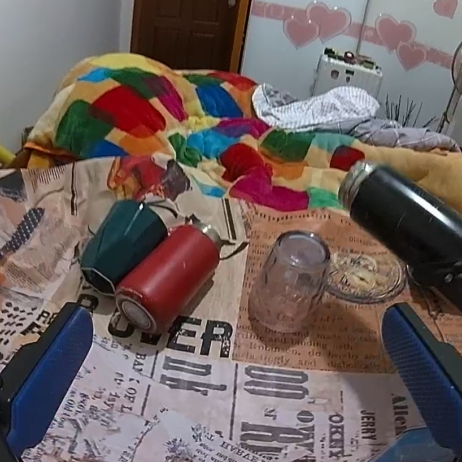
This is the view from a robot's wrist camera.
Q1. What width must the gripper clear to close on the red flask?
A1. 58 millimetres.

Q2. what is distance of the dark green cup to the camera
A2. 333 millimetres.

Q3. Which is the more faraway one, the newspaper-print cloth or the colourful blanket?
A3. The colourful blanket.

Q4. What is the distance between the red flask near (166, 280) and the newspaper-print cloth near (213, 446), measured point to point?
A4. 151 millimetres.

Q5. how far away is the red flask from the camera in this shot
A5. 301 millimetres.

